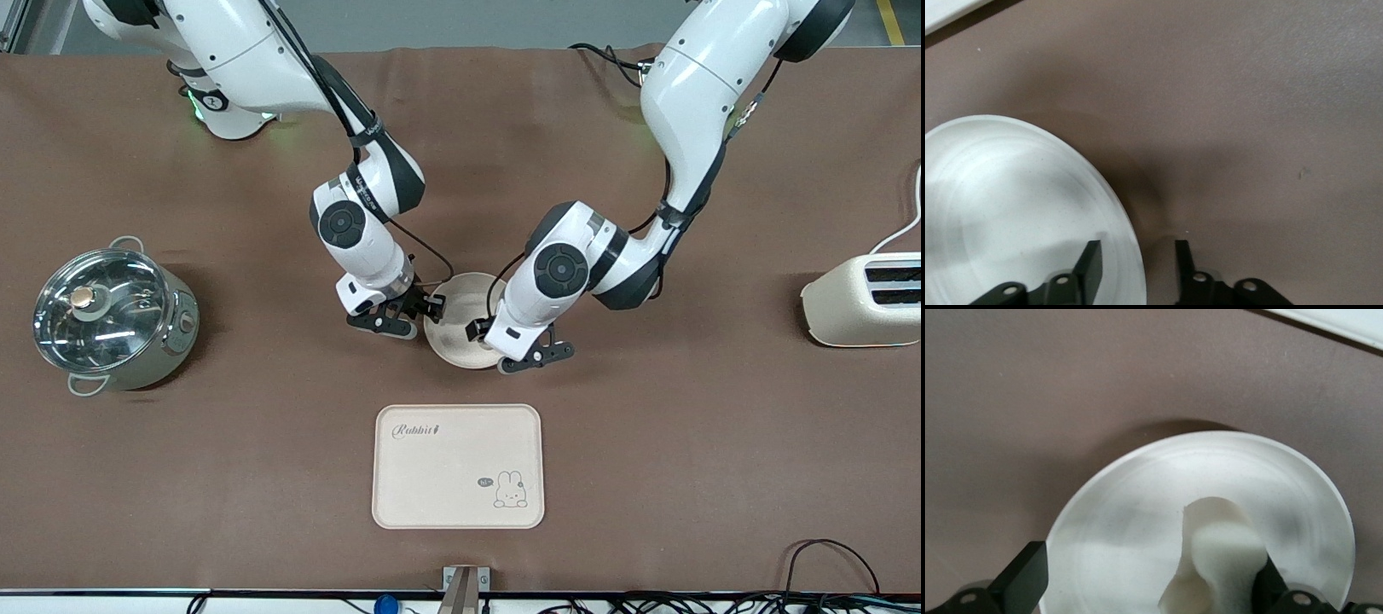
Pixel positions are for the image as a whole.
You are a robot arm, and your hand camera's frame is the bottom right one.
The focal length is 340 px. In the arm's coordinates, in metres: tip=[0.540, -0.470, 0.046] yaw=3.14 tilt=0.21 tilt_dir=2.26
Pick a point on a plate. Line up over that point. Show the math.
Plate: pixel (1130, 501)
Where the gripper would land: (1141, 527)
Gap right in the image ≈ -0.006 m
Gap up in the image ≈ 0.018 m
Image right, in the arm's axes = (cos(yaw), sin(yaw)) = (cos(3.14), sin(3.14)) = (-1.000, 0.002)
Image up, in the arm's axes = (-sin(yaw), cos(yaw)) = (-0.002, -1.000)
Move = gap right × image right + gap up × image up = -0.006 × (-1.000, 0.002) + 0.018 × (-0.002, -1.000) = (0.006, -0.018) m
Target = tip + move = (0.540, -0.470) + (0.006, -0.018) = (0.546, -0.488) m
Length of the move = √(0.006² + (-0.018)²) = 0.019 m
Lined up already (within 0.02 m)? 0.019 < 0.02, so yes
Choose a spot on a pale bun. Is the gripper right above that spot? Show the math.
Pale bun: pixel (1220, 558)
Where the gripper would land: (1141, 527)
Gap right in the image ≈ 0.028 m
Gap up in the image ≈ 0.020 m, after correcting for the viewing angle (in raw pixels, the point is below the landing spot)
Image right, in the arm's axes = (cos(yaw), sin(yaw)) = (cos(3.14), sin(3.14)) = (-1.000, 0.002)
Image up, in the arm's axes = (-sin(yaw), cos(yaw)) = (-0.002, -1.000)
Move = gap right × image right + gap up × image up = 0.028 × (-1.000, 0.002) + 0.020 × (-0.002, -1.000) = (-0.028, -0.020) m
Target = tip + move = (0.540, -0.470) + (-0.028, -0.020) = (0.512, -0.490) m
Length of the move = √((-0.028)² + (-0.020)²) = 0.034 m
Lined up (within 0.02 m)? 0.034 ≥ 0.02, so no
